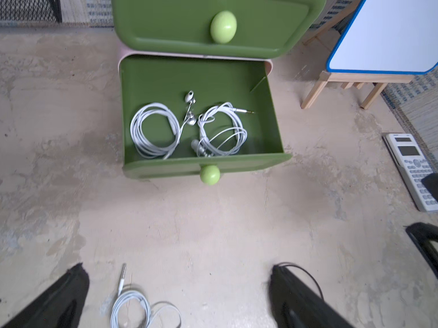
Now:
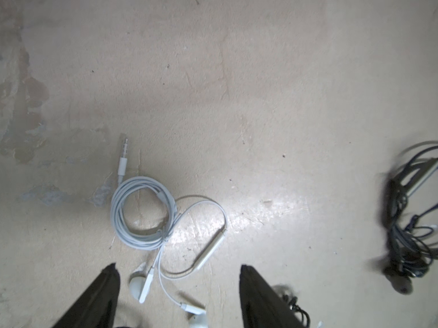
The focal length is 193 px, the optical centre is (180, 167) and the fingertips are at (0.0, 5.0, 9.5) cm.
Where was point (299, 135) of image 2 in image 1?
[216, 261]
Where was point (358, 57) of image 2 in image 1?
[238, 221]
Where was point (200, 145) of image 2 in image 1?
[165, 269]
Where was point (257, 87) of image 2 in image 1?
[193, 237]
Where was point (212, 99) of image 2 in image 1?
[170, 243]
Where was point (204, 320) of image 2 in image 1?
out of view
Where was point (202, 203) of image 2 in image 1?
[166, 307]
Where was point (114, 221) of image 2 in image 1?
[112, 323]
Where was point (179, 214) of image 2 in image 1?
[152, 316]
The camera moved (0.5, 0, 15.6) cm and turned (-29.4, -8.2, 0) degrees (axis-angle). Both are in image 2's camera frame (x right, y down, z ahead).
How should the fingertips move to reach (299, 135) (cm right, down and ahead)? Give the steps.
In image 1: (216, 261)
Lens distortion: small
Corrected for the turn = (216, 261) rotated by (29.4, 8.2, 0) degrees = (241, 157)
Disparity in x = 241 - 299 = -58 px
Pixels from centre = 241 - 180 = 61 px
Depth = (focal length * move right - pixels from centre * move ahead) / disparity = (193 * 0.5 - 61 * 15.6) / (-58) = (96.5 - 951.6) / (-58) = -855.1 / (-58) = 14.7 cm
Right of the camera: about 9.1 cm
Down from the camera: about -2.2 cm
From the fingertips = (right, down, depth) - fingertips = (9.1, -2.2, 14.7) - (0.0, 5.0, 9.5) = (9.1, -7.2, 5.2) cm
Would closing now pinch that exact spot? no
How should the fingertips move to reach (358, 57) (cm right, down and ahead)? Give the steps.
In image 1: (238, 221)
Lens distortion: small
Corrected for the turn = (238, 221) rotated by (29.4, 8.2, 0) degrees = (270, 120)
Disparity in x = 270 - 358 = -88 px
Pixels from centre = 270 - 180 = 90 px
Depth = (focal length * move right - pixels from centre * move ahead) / disparity = (193 * 0.5 - 90 * 15.6) / (-88) = (96.5 - 1404) / (-88) = -1307.5 / (-88) = 14.9 cm
Right of the camera: about 13.8 cm
Down from the camera: about -8.1 cm
From the fingertips = (right, down, depth) - fingertips = (13.8, -8.1, 14.9) - (0.0, 5.0, 9.5) = (13.8, -13.1, 5.4) cm
Would closing now pinch that exact spot? no
